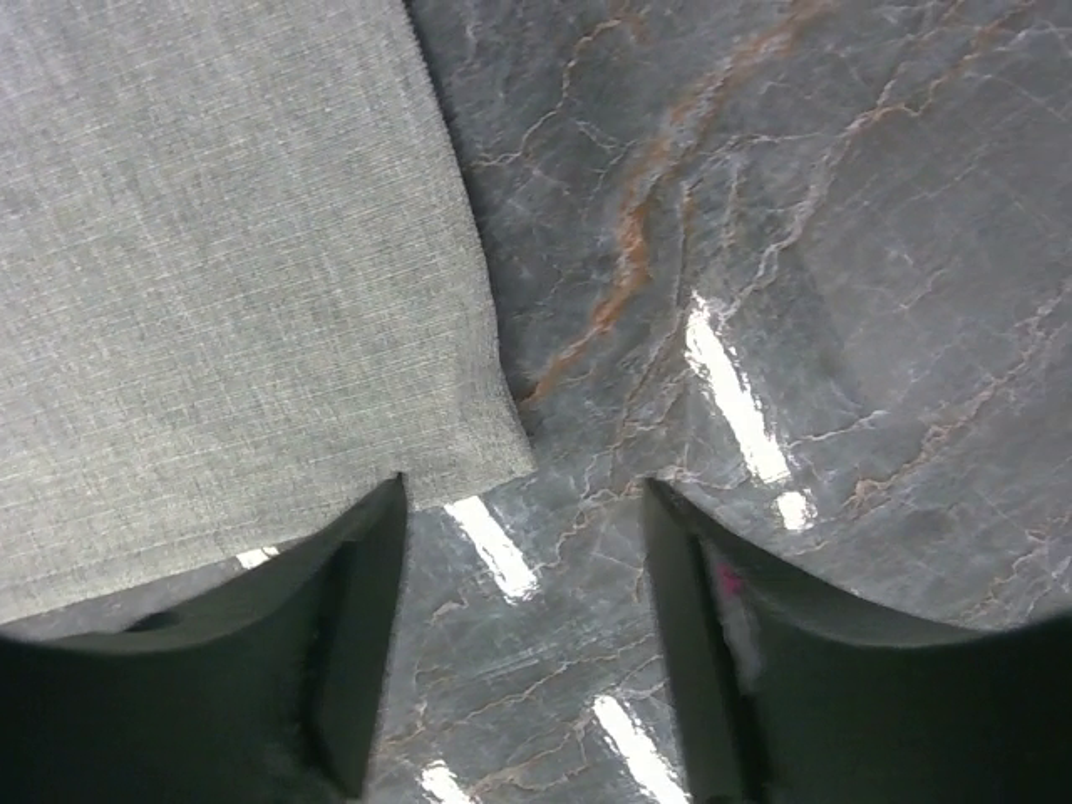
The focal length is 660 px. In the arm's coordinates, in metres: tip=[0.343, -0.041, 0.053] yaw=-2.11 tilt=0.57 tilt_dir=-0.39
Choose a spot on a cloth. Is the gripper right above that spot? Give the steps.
Cloth: pixel (247, 317)
Spot straight below the gripper: (539, 432)
Offset right in the picture ~ -0.084 m
Offset up in the picture ~ 0.033 m
Picture right, in the arm's axes = (cos(yaw), sin(yaw)) = (cos(-2.11), sin(-2.11)) = (-0.513, -0.858)
Picture up, in the arm's axes = (-sin(yaw), cos(yaw)) = (0.858, -0.513)
Move = offset right * picture right + offset up * picture up = -0.084 * (-0.513, -0.858) + 0.033 * (0.858, -0.513) = (0.071, 0.055) m
Goal = tip + move = (0.343, -0.041) + (0.071, 0.055) = (0.414, 0.014) m
Length of the move = sqrt(0.071**2 + 0.055**2) = 0.090 m
Lined up (within 0.02 m)? 0.090 >= 0.02, so no
